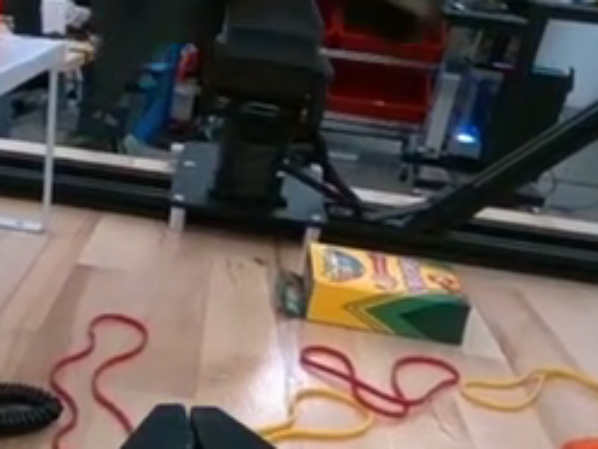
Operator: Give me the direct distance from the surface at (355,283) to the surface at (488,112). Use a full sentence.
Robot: The surface at (355,283) and the surface at (488,112) sit about 3497mm from each other.
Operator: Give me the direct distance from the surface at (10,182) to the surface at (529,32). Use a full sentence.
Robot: The surface at (10,182) and the surface at (529,32) sit about 3441mm from each other.
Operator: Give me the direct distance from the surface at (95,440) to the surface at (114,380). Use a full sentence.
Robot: The surface at (95,440) and the surface at (114,380) sit about 56mm from each other.
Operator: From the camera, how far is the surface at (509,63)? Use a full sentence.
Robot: The camera sees the surface at (509,63) at a depth of 3823mm.
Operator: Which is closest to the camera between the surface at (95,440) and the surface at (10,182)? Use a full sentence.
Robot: Between the surface at (95,440) and the surface at (10,182), the lens is nearest to the surface at (95,440).
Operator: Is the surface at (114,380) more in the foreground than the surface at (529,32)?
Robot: Yes
